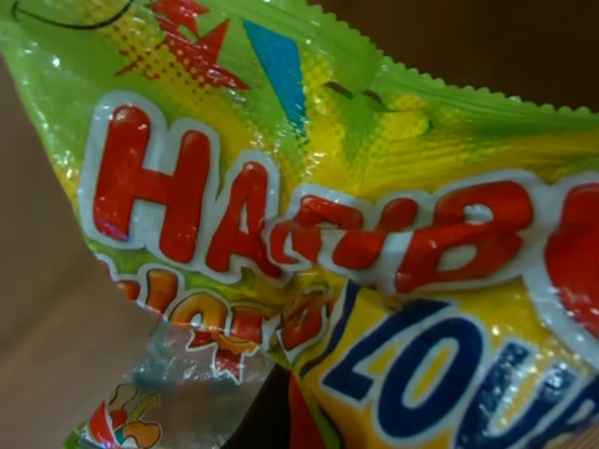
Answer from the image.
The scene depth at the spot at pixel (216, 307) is 0.105 m.
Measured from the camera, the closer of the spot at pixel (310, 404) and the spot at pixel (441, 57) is the spot at pixel (310, 404).
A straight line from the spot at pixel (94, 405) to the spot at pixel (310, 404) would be 0.299 m long.
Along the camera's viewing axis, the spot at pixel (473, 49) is 0.277 m out.
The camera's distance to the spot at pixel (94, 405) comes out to 0.302 m.
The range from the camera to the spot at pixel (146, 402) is 0.120 m.
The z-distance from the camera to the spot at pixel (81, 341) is 0.314 m.
